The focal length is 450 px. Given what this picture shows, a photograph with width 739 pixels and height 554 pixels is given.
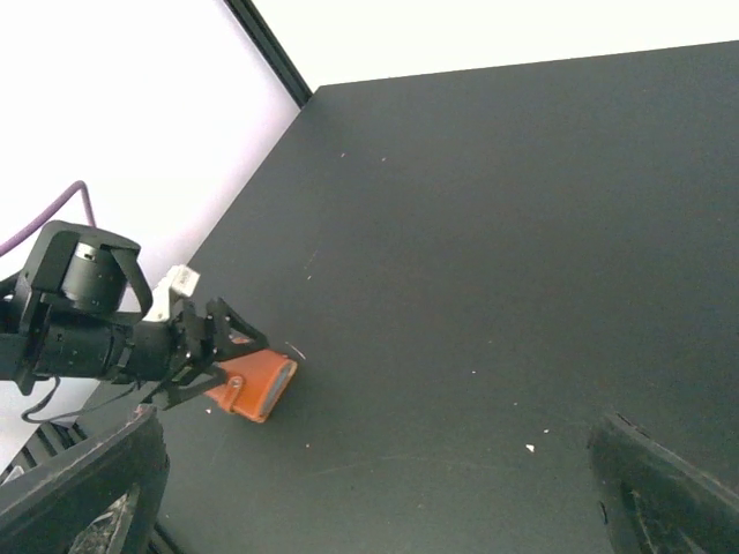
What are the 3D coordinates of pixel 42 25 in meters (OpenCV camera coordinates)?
(-0.431, -0.338, 0.598)

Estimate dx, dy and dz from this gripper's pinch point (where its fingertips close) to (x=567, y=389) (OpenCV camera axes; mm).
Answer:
(160, 56, 264)

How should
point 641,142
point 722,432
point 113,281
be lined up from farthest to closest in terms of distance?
point 641,142 → point 113,281 → point 722,432

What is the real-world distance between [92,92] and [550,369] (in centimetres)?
71.2

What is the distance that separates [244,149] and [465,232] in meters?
0.531

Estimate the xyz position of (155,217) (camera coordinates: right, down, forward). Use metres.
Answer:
(-0.354, -0.103, 0.760)

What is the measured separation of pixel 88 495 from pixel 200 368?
374 millimetres

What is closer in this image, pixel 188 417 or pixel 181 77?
pixel 188 417

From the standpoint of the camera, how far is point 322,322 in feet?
1.732

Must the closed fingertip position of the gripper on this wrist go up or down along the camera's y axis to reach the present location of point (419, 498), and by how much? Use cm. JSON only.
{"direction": "down", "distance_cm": 14.7}

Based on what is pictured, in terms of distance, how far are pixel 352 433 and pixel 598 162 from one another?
1.220ft

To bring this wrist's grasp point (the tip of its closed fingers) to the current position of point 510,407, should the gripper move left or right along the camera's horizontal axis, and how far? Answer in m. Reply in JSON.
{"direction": "right", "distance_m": 0.118}

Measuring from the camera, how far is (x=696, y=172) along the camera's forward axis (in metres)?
0.409

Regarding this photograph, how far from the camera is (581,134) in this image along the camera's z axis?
0.499 meters

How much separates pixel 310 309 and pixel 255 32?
21.99 inches

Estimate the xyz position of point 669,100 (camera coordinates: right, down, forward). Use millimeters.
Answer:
(319, -186, 468)

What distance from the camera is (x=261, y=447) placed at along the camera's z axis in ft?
1.545

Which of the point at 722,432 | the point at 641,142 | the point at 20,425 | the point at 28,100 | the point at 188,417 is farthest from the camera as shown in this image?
the point at 20,425

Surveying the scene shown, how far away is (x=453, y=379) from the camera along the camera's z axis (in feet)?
1.350

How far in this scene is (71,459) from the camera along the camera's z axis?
0.072 meters

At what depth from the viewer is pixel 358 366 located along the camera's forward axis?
18.45 inches

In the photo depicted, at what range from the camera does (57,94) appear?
62.5 cm

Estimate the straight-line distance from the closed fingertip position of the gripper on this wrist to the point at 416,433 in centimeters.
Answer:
32.4

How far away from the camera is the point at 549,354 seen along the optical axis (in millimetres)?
382

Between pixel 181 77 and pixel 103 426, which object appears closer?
pixel 103 426

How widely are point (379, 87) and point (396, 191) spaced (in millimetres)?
275

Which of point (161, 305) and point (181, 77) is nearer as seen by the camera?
point (161, 305)
